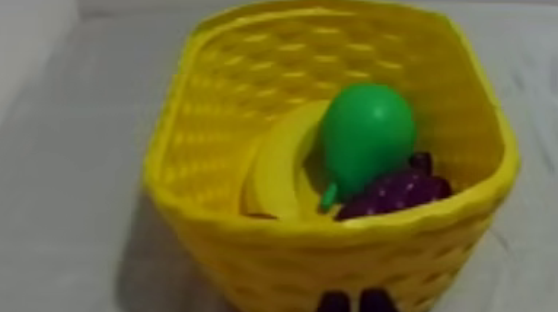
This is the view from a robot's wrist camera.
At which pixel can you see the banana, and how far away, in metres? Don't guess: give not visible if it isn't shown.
(280, 162), 0.389 meters

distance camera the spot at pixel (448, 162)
The camera depth at the spot at pixel (448, 162) is 0.344 meters.

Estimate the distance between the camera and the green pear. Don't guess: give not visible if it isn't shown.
The z-distance from the camera to the green pear is 0.358 meters.

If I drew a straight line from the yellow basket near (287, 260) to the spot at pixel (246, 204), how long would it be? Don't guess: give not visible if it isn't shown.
A straight line from the yellow basket near (287, 260) to the spot at pixel (246, 204) would be 0.142 meters long.

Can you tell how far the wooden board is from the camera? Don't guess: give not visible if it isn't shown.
not visible

